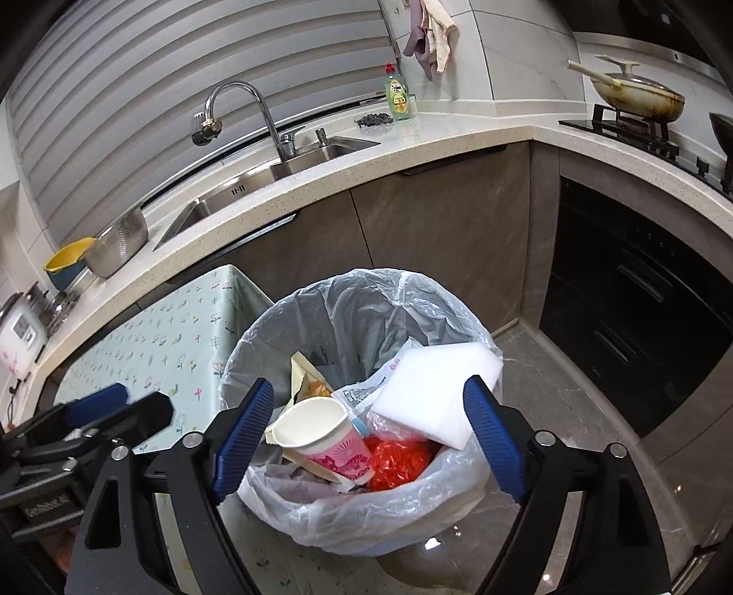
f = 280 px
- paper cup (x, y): <328, 440>
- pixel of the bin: <367, 293>
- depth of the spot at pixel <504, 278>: 83.0cm
